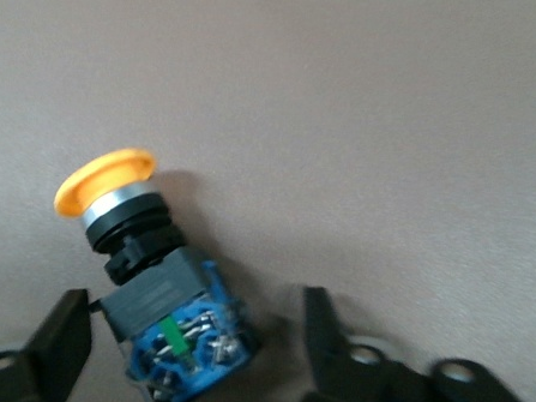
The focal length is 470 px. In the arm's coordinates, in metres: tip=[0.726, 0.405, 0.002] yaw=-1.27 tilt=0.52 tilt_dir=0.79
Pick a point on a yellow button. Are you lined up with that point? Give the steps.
Yellow button: at (125, 167)
Going straight down, the gripper lands at: (197, 305)
Error right in the picture ≈ -0.018 m
Error up in the picture ≈ 0.044 m
Picture right, in the arm's axes = (cos(yaw), sin(yaw)) = (cos(-1.27), sin(-1.27)) = (0.296, -0.955)
Picture up, in the arm's axes = (-sin(yaw), cos(yaw)) = (0.955, 0.296)
Move = error right × picture right + error up × picture up = -0.018 × (0.296, -0.955) + 0.044 × (0.955, 0.296) = (0.037, 0.030) m
Goal = tip + move = (0.726, 0.405) + (0.037, 0.030) = (0.763, 0.435) m
Length of the move = √(0.037² + 0.030²) = 0.048 m
Lined up (within 0.02 m)? 0.048 ≥ 0.02, so no
